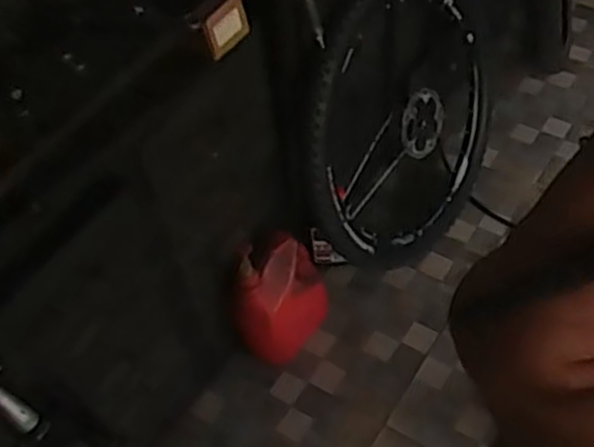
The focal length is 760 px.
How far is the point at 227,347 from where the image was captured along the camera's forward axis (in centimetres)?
174.0

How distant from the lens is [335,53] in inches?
59.37

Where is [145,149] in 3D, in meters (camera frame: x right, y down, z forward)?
(-0.232, -0.113, 1.186)

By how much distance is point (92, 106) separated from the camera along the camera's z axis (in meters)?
1.046

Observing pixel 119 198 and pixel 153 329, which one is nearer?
pixel 119 198

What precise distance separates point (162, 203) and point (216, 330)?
1.497ft

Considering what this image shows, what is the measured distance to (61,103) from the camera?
1.079m

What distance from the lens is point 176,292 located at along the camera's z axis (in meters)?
1.525

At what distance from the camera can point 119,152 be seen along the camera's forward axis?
111.4 centimetres

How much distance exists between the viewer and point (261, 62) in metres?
1.450

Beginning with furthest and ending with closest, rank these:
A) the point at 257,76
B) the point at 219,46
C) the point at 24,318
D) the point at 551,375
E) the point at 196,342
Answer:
the point at 196,342, the point at 257,76, the point at 219,46, the point at 24,318, the point at 551,375

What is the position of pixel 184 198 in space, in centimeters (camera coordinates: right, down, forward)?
(-20.4, -4.5, 139.5)

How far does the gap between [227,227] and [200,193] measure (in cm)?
15.7

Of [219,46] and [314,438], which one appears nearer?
[219,46]

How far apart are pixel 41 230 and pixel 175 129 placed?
0.291m

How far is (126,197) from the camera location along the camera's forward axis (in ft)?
3.919

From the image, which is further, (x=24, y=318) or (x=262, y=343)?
(x=262, y=343)

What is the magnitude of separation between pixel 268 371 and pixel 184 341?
251 mm

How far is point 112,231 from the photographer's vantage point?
120.9 cm

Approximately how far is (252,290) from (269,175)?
24.9 centimetres

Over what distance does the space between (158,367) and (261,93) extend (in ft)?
1.988

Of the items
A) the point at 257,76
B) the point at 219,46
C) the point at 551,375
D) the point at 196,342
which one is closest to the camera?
the point at 551,375

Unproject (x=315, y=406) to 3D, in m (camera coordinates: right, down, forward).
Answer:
(0.043, 0.434, 1.794)
